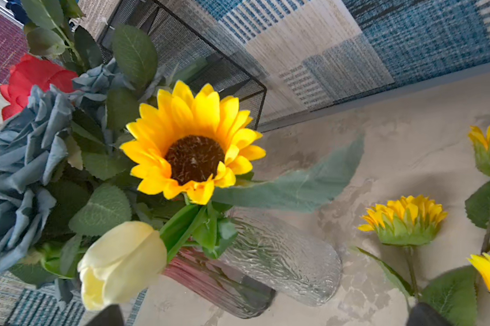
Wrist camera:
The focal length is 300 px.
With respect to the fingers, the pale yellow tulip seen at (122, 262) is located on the left.
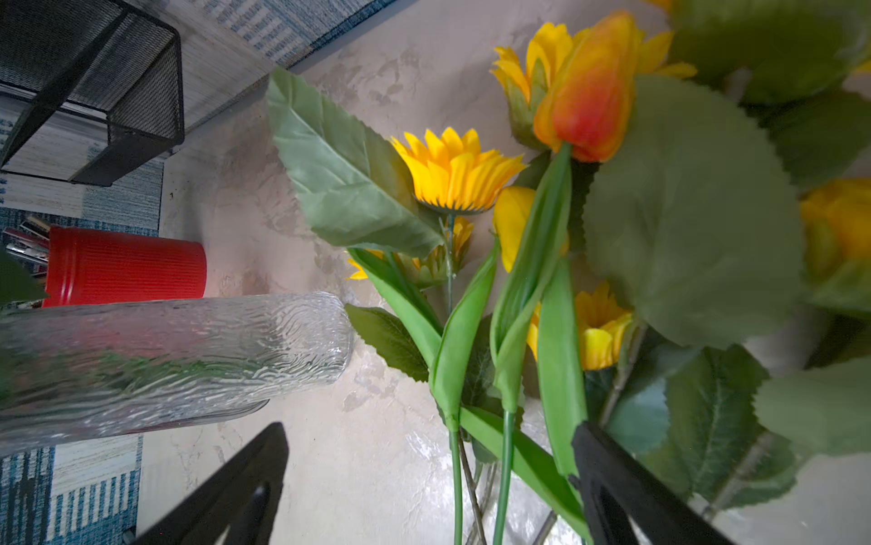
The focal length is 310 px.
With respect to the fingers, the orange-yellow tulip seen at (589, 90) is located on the right.
